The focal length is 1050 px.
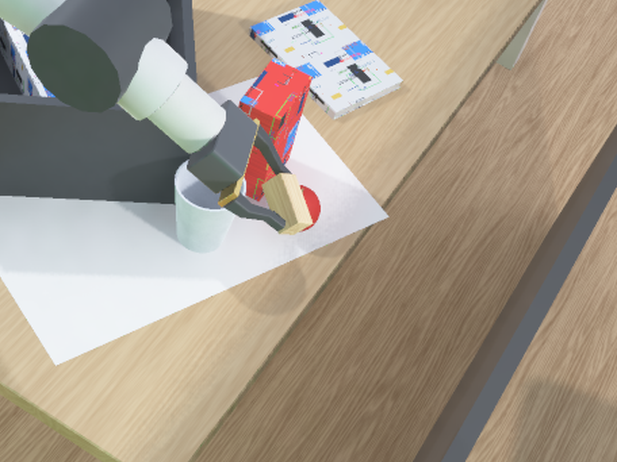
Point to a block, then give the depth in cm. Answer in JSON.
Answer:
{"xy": [287, 203], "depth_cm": 100.0}

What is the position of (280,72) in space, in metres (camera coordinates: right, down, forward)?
(-0.036, -0.204, 1.365)

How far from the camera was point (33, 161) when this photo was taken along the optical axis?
130.6 centimetres

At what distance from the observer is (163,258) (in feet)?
4.403

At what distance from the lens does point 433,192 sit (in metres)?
2.637

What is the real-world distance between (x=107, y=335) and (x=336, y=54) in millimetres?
614

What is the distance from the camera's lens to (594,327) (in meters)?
2.475

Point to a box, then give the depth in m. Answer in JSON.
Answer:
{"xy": [275, 115], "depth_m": 1.315}

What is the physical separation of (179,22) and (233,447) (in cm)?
97.7

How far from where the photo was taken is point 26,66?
1400 mm

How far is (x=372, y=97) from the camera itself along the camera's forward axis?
1.602 m

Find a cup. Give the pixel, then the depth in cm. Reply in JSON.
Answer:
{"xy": [198, 220], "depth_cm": 129.5}

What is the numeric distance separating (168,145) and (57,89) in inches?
15.86

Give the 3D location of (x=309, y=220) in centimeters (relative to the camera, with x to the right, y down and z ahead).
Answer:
(0.1, -1.0, 100.6)

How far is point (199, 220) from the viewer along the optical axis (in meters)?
1.294

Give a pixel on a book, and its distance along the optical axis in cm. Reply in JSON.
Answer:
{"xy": [326, 58], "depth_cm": 161.9}

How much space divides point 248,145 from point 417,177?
5.627ft

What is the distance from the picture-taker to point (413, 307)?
7.875 ft
